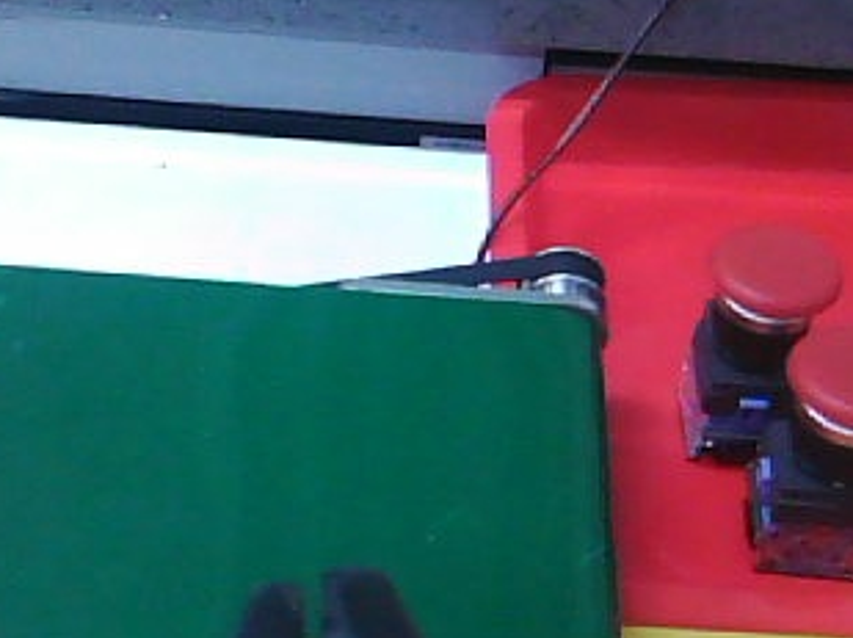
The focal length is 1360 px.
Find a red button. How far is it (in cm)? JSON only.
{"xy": [777, 274], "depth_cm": 39.8}
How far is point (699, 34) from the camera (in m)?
0.506
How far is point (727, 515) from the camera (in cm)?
42.8
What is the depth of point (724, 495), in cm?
43.4
